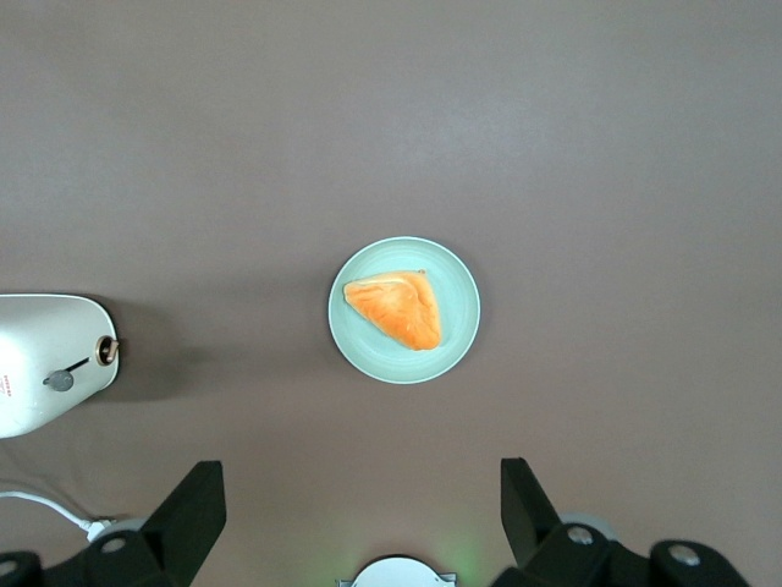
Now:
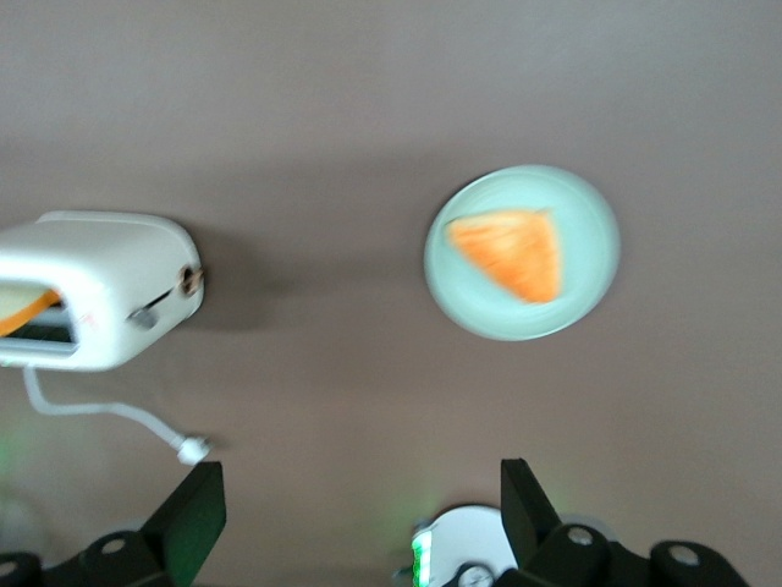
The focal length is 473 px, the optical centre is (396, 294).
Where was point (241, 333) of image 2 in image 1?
[157, 402]
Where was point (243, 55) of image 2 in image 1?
[164, 155]
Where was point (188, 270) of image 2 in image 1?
[105, 341]
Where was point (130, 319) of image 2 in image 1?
[46, 383]
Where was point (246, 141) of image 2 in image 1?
[165, 224]
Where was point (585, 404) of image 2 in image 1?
[478, 439]
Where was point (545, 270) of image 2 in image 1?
[426, 319]
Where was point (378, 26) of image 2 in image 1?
[277, 132]
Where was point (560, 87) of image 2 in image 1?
[422, 176]
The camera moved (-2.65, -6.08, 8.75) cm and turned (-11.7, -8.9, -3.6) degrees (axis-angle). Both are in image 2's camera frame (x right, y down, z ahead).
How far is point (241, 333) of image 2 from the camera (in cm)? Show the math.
Match in image 1: (157, 402)
Lens distortion: small
Corrected for the turn = (157, 402) rotated by (11.7, 8.9, 3.6) degrees = (244, 288)
Disparity in y = 288 - 333 = -45 px
Pixels from centre = 288 - 294 = -6 px
Depth = (focal length * move down - pixels from centre * move ahead) / disparity = (473 * (-6.08) - (-6) * 8.75) / (-45) = (-2875.84 - (-52.5)) / (-45) = -2823.34 / (-45) = 62.7 cm
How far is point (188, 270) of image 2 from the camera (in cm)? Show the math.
Match in image 1: (105, 341)
Lens distortion: small
Corrected for the turn = (105, 341) rotated by (11.7, 8.9, 3.6) degrees = (198, 229)
Disparity in y = 229 - 270 = -41 px
Pixels from centre = 229 - 294 = -65 px
Depth = (focal length * move down - pixels from centre * move ahead) / disparity = (473 * (-6.08) - (-65) * 8.75) / (-41) = (-2875.84 - (-568.75)) / (-41) = -2307.09 / (-41) = 56.3 cm
